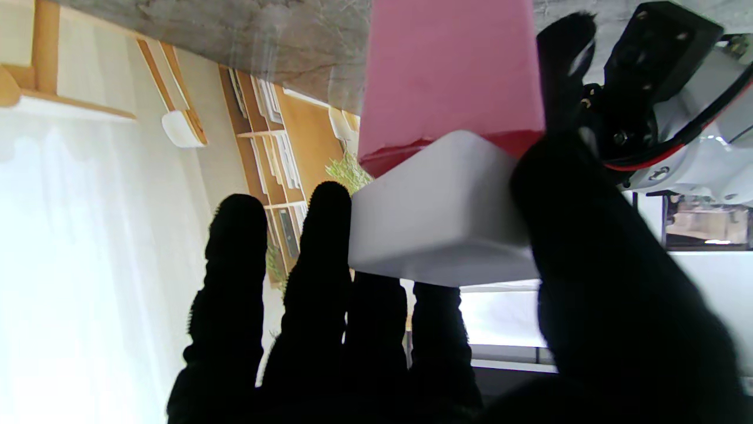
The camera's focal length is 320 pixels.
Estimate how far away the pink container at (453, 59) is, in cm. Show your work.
Real span ~ 5.8 cm
Opposite edges: (366, 88), (539, 88)
Span in pixels = 539 - 366 = 173 px
Distance from the camera = focal length * real span / span in pixels = 320 * 5.8 / 173 = 10.7 cm
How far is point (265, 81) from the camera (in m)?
0.547
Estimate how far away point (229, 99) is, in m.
0.472
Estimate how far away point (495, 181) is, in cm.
7.6
